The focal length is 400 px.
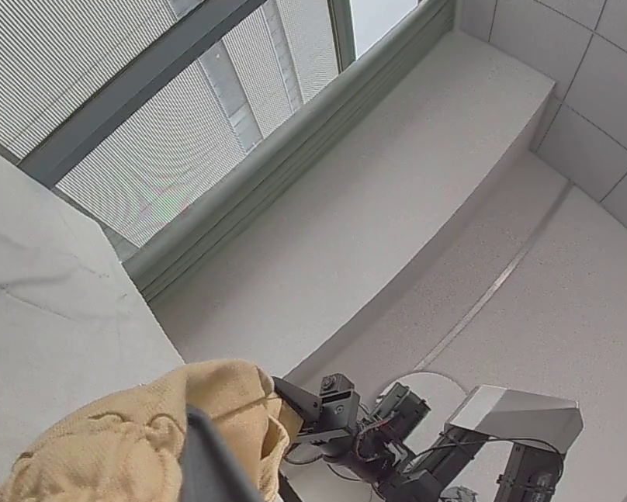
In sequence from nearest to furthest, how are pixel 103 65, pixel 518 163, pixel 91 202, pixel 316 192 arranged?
pixel 103 65
pixel 91 202
pixel 316 192
pixel 518 163

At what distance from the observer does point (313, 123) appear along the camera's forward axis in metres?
2.126

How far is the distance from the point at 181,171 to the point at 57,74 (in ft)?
2.559

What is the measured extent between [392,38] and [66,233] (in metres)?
2.059

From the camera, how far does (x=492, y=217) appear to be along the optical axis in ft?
9.852

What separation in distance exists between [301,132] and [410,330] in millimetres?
1523

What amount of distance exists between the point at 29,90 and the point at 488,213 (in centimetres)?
297.2

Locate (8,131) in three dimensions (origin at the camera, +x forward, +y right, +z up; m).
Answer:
(1.052, -1.015, 0.404)

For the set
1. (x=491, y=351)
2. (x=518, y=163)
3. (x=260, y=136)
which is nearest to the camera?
(x=260, y=136)

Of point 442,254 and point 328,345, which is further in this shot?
point 442,254

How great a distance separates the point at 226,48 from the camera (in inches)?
59.90

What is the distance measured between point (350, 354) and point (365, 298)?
28.19 inches

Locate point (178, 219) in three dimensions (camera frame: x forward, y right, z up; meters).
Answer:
(1.913, -0.653, 0.153)

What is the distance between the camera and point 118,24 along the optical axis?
114.5cm

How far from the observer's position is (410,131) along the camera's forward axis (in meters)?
2.483

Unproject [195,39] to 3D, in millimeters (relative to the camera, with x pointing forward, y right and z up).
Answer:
(1327, -396, 786)

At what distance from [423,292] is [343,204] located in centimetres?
95.6

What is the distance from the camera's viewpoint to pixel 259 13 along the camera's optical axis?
1539 mm

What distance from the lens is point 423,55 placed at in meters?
2.614

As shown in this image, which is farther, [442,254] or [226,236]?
[442,254]

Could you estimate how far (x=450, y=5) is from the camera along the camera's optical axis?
2.511 m

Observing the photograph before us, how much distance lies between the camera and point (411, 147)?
2453mm

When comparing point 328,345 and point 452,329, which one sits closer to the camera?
point 328,345
